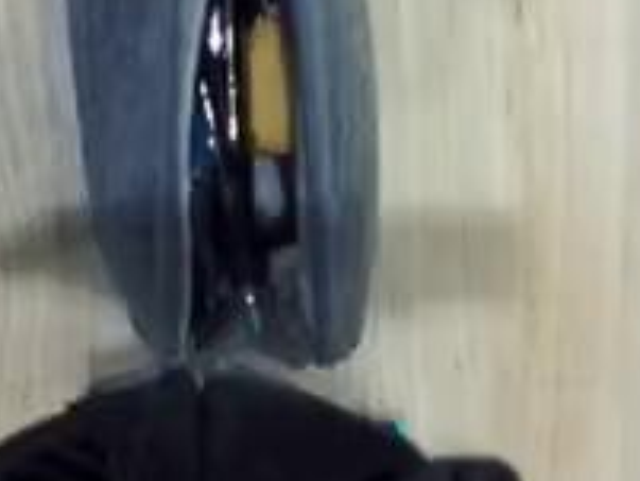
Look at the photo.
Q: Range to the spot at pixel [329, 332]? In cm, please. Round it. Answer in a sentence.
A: In camera coordinates, the spot at pixel [329, 332] has a depth of 34 cm.
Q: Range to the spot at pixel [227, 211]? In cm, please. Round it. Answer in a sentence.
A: In camera coordinates, the spot at pixel [227, 211] has a depth of 36 cm.
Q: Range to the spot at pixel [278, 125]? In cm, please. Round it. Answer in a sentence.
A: In camera coordinates, the spot at pixel [278, 125] has a depth of 37 cm.
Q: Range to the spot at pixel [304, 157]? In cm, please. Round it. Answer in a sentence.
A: In camera coordinates, the spot at pixel [304, 157] has a depth of 32 cm.
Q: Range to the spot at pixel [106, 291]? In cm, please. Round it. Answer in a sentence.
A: In camera coordinates, the spot at pixel [106, 291] has a depth of 39 cm.
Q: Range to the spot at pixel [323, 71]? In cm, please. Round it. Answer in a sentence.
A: In camera coordinates, the spot at pixel [323, 71] has a depth of 32 cm.
